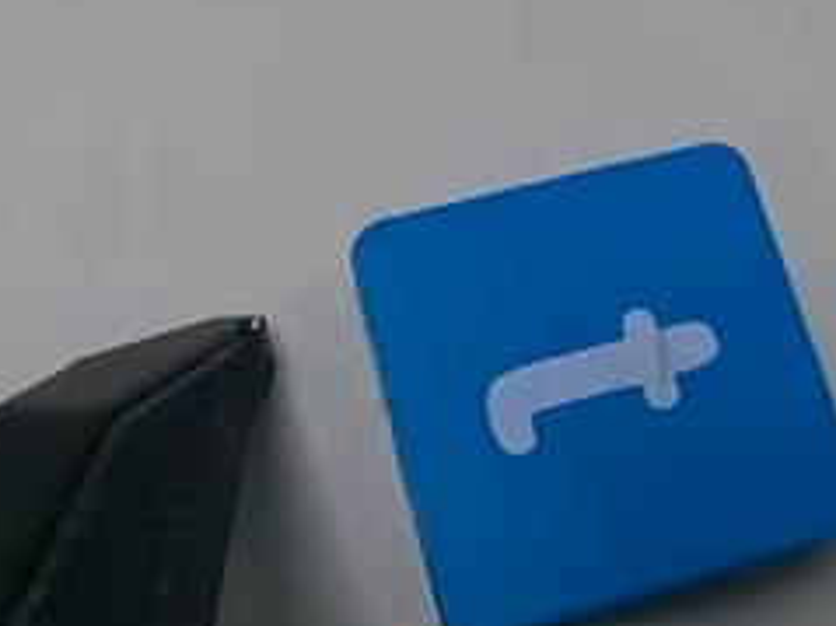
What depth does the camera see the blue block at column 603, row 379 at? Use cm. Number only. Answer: 10.1
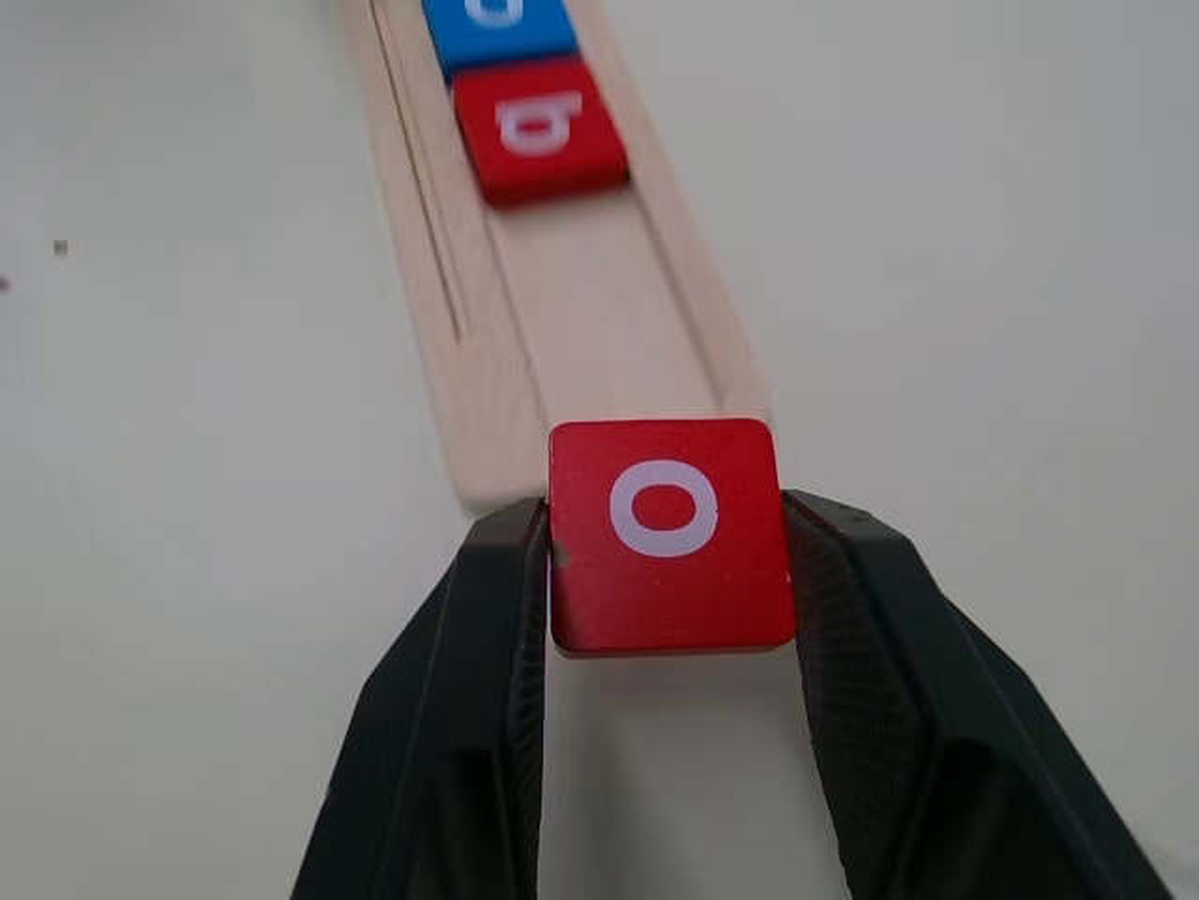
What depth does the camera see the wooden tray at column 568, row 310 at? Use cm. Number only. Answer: 15.4
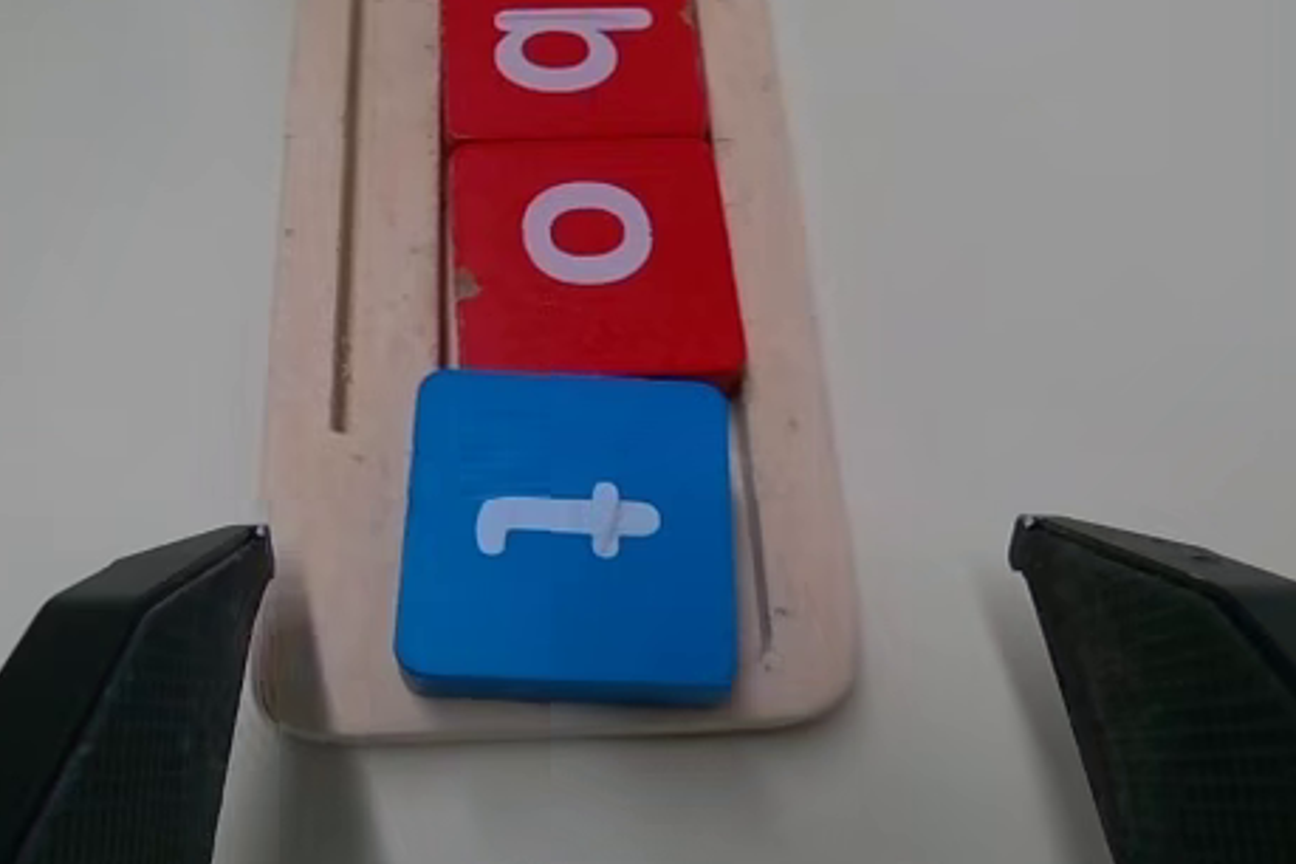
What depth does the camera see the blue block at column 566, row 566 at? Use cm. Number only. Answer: 10.8
